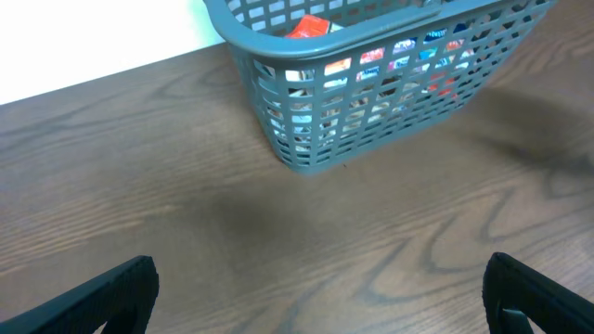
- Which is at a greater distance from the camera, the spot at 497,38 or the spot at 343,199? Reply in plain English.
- The spot at 343,199 is farther.
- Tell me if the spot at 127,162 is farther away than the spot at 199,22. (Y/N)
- N.
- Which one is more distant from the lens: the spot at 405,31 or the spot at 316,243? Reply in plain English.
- The spot at 316,243 is the farther one.
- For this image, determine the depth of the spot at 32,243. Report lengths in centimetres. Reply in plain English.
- It's roughly 43.2 centimeters from the lens.
